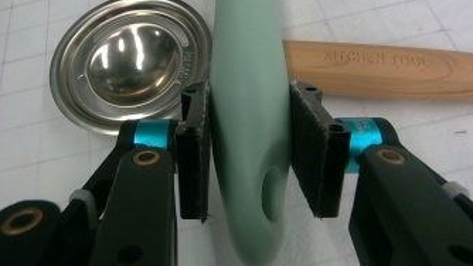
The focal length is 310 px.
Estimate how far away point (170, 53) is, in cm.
14.1
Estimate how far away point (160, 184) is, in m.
0.059
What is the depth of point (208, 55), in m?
0.134
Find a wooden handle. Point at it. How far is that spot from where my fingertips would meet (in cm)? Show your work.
Where the fingertips would meet: pixel (241, 113), depth ~ 11.2 cm
Wooden handle: pixel (398, 71), depth ~ 11.4 cm
Ahead = object depth - fingertip depth = 11.4 - 11.2 = 0.2 cm
Right of the fingertips ~ 5.9 cm
Down from the fingertips ~ -1.5 cm
Straight-line distance = sqrt(ahead**2 + right**2 + down**2) = sqrt(0.2**2 + 5.9**2 + (-1.5)**2) = 6.1 cm
